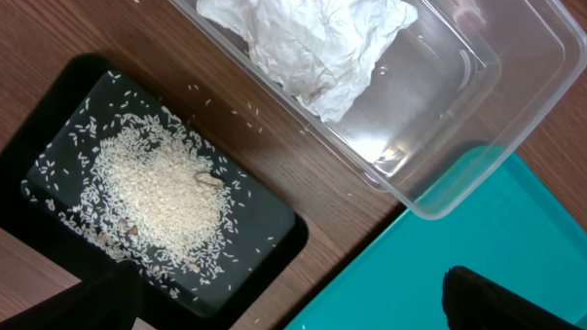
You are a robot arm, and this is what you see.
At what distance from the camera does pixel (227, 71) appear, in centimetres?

Maybe 31.9cm.

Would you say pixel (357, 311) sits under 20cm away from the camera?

no

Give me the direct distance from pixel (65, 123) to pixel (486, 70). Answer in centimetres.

Looks like 43.4cm.

